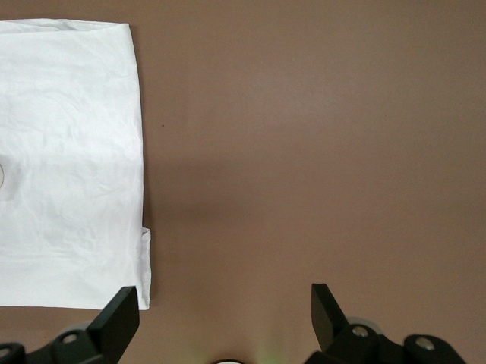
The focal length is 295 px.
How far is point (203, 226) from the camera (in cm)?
63.0
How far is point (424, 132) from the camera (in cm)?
58.9
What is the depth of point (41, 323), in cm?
66.9
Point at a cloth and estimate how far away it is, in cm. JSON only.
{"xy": [68, 153], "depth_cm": 59.8}
